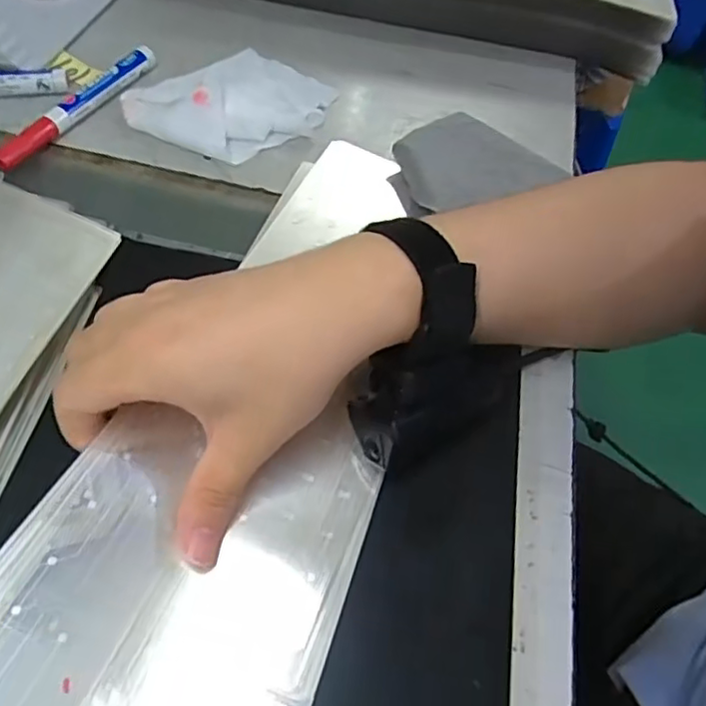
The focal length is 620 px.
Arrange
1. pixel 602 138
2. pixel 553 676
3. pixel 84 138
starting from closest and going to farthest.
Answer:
pixel 553 676, pixel 84 138, pixel 602 138

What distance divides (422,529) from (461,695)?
0.198 ft

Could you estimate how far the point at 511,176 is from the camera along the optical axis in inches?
15.68

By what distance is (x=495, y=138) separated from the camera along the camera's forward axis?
0.42 m

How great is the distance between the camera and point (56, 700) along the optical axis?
0.23 meters

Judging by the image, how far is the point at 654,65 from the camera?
1.608 feet

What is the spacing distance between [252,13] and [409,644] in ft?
1.56

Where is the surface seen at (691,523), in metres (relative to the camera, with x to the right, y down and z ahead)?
(0.280, 0.138, 0.547)

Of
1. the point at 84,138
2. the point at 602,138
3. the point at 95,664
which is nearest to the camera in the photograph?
the point at 95,664

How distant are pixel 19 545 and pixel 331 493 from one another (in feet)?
0.41

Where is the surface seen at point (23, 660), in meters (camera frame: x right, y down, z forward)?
(-0.116, 0.106, 0.229)

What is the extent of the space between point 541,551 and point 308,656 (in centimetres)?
10.9

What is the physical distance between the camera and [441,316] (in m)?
0.26

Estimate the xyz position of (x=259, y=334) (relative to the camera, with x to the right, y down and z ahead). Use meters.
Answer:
(-0.036, -0.008, 0.236)

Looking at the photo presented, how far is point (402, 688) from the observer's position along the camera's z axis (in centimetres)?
25.2

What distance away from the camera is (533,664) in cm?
26.4

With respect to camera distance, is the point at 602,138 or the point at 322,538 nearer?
the point at 322,538

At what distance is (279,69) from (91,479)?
33.0 centimetres

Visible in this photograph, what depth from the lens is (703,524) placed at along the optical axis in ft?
1.79

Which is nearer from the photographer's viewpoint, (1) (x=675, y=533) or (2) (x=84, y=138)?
(2) (x=84, y=138)

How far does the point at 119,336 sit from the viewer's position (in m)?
0.25

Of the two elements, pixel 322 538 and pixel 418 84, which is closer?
pixel 322 538

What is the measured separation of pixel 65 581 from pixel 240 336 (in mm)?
114
